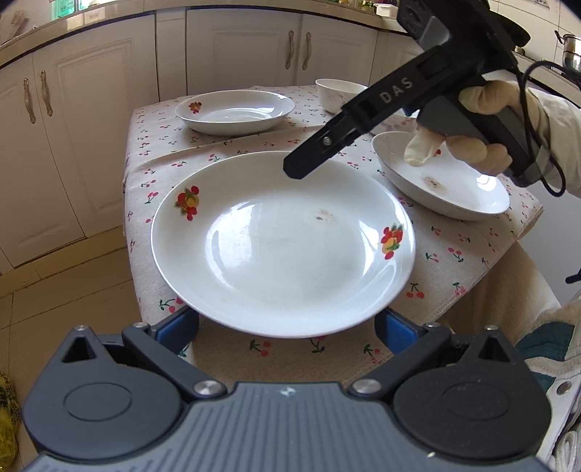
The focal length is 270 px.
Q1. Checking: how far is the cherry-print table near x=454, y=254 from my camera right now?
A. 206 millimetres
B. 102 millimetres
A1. A. 206 millimetres

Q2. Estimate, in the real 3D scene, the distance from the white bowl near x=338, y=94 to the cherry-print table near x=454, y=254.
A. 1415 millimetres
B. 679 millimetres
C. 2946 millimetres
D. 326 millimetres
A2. D. 326 millimetres

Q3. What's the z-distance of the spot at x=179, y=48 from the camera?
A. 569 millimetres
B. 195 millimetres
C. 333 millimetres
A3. A. 569 millimetres

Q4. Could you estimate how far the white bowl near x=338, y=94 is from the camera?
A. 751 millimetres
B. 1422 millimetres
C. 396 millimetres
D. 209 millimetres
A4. C. 396 millimetres

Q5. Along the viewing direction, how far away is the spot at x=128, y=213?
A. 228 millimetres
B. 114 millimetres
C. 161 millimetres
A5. A. 228 millimetres

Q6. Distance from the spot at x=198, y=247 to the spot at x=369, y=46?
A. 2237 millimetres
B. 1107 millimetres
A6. B. 1107 millimetres

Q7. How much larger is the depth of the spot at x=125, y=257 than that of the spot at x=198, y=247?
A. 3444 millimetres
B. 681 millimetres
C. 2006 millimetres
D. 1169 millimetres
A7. B. 681 millimetres

